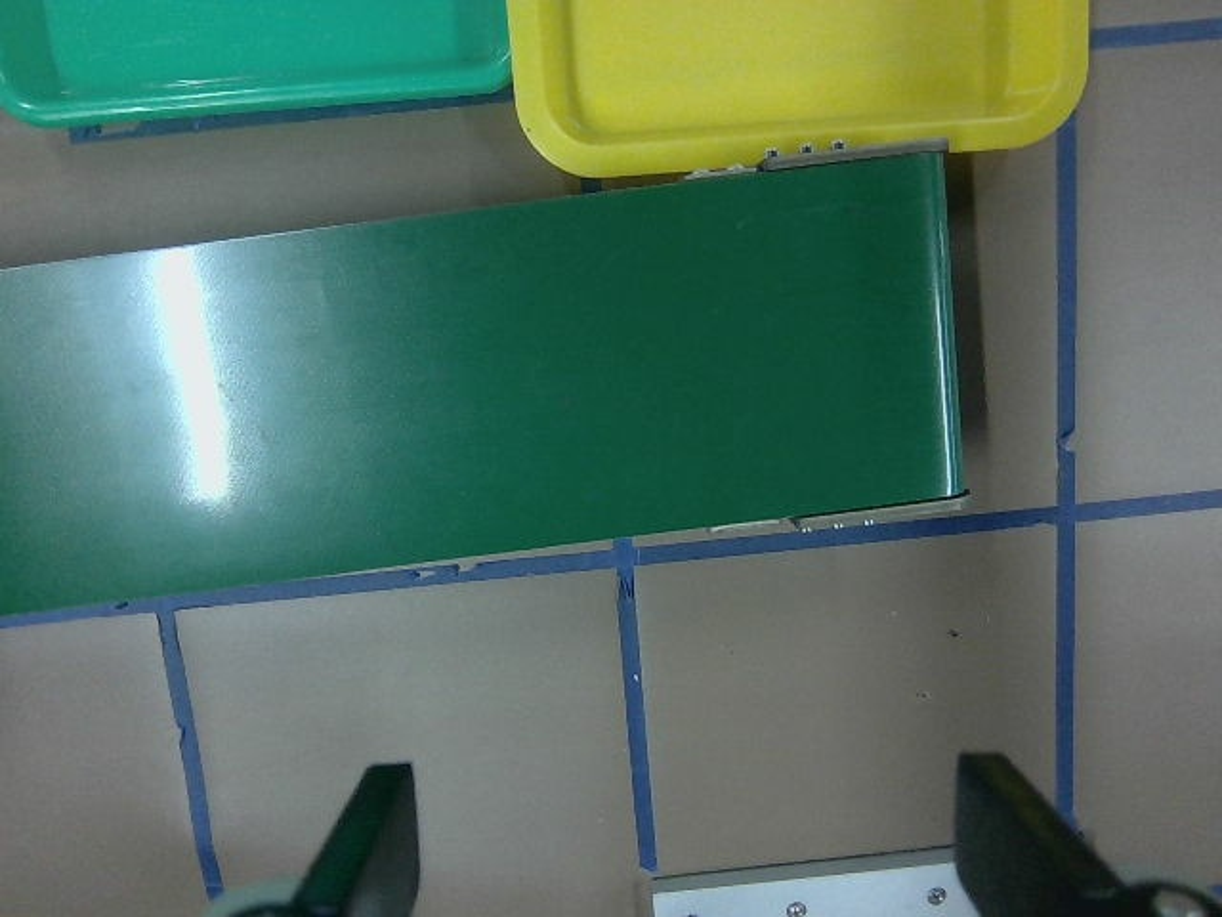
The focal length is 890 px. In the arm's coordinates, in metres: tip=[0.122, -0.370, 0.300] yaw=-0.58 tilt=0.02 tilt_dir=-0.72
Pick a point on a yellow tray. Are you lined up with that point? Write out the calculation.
Yellow tray: at (631, 86)
Where the gripper would land: (630, 527)
Error right in the image ≈ 0.007 m
Error up in the image ≈ 0.207 m
Image right, in the arm's axes = (cos(yaw), sin(yaw)) = (cos(-0.58), sin(-0.58)) = (0.836, -0.548)
Image up, in the arm's axes = (-sin(yaw), cos(yaw)) = (0.548, 0.836)
Move = error right · image right + error up · image up = 0.007 · (0.836, -0.548) + 0.207 · (0.548, 0.836) = (0.119, 0.169) m
Target = tip + move = (0.122, -0.370) + (0.119, 0.169) = (0.241, -0.201) m
Length of the move = √(0.119² + 0.169²) = 0.207 m
Lined up (within 0.02 m)? 0.207 ≥ 0.02, so no
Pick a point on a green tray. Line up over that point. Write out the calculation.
Green tray: at (83, 62)
Where the gripper would land: (630, 527)
Error right in the image ≈ -0.255 m
Error up in the image ≈ 0.221 m
Image right, in the arm's axes = (cos(yaw), sin(yaw)) = (cos(-0.58), sin(-0.58)) = (0.836, -0.548)
Image up, in the arm's axes = (-sin(yaw), cos(yaw)) = (0.548, 0.836)
Move = error right · image right + error up · image up = -0.255 · (0.836, -0.548) + 0.221 · (0.548, 0.836) = (-0.092, 0.324) m
Target = tip + move = (0.122, -0.370) + (-0.092, 0.324) = (0.030, -0.046) m
Length of the move = √((-0.092)² + 0.324²) = 0.337 m
Lined up to begin with (within 0.02 m)? 0.337 ≥ 0.02, so no
